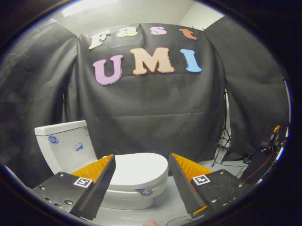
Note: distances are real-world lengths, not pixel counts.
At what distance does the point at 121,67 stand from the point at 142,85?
0.280m

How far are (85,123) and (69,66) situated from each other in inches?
26.40

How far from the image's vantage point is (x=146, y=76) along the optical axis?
2.710ft

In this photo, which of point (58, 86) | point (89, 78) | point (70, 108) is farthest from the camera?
point (89, 78)

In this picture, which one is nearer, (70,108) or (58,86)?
(58,86)

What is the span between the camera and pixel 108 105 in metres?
0.840

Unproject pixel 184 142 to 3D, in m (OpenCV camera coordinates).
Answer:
(0.298, 0.295, 0.834)

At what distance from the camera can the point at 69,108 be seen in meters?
0.721

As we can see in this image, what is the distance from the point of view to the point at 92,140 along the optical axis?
0.863 meters

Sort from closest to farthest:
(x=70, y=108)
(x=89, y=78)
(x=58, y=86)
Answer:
1. (x=58, y=86)
2. (x=70, y=108)
3. (x=89, y=78)

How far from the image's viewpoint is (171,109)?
2.740 feet

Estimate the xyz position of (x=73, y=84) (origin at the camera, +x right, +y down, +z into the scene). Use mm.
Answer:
(-733, -326, 748)

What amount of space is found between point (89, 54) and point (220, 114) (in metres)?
1.516

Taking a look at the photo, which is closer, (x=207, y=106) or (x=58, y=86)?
(x=58, y=86)

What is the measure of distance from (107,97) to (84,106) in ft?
0.855

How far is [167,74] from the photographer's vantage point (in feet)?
2.707

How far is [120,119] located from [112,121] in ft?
0.262

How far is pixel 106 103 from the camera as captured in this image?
2.753ft

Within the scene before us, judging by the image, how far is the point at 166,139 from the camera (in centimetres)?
83.6

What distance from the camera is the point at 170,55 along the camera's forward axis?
2.683ft

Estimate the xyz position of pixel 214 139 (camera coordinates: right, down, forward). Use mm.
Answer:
(636, 293, 857)

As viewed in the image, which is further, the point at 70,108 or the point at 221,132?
the point at 221,132

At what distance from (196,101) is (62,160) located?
3.361 feet
